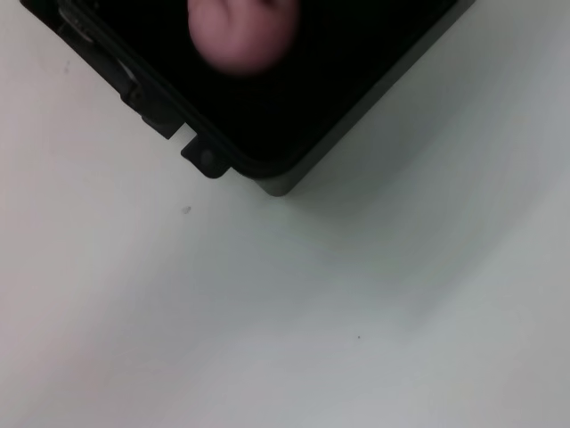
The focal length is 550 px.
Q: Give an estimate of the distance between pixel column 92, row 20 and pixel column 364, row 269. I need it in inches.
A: Approx. 7.4 inches.
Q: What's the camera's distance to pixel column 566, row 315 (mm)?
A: Approx. 297 millimeters.
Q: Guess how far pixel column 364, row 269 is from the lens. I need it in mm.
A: Approx. 310 millimeters.
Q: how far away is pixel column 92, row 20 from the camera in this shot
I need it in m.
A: Approx. 0.247 meters.
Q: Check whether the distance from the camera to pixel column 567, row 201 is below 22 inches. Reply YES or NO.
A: YES.
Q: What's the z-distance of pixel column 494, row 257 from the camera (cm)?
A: Approx. 30.3 centimeters.
